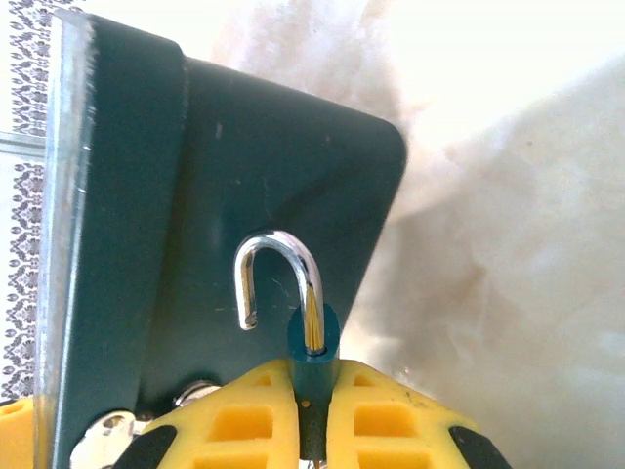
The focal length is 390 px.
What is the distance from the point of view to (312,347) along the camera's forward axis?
0.245 ft

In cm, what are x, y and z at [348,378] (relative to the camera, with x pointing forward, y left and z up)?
(8.2, -0.8, -3.0)

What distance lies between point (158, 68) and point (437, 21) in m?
0.07

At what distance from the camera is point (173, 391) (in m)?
0.10

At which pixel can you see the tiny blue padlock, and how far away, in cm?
(312,347), 7.5 cm

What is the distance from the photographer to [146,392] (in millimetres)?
90

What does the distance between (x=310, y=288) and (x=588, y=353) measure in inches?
2.03

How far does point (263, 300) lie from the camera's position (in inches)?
3.79

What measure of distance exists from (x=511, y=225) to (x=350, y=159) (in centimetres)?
3.8

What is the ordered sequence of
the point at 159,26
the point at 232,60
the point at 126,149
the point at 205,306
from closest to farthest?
the point at 126,149, the point at 205,306, the point at 232,60, the point at 159,26

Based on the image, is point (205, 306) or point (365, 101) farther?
point (365, 101)

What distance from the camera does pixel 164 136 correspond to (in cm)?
6.5

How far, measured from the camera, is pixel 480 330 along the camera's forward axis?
85 millimetres

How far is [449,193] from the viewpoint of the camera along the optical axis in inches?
3.64

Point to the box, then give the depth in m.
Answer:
[283,155], 0.080 m

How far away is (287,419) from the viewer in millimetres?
66

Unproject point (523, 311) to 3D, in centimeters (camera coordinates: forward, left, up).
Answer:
(7.8, -4.3, -1.5)

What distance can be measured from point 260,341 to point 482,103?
0.08 metres

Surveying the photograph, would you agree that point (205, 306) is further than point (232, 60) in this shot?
No
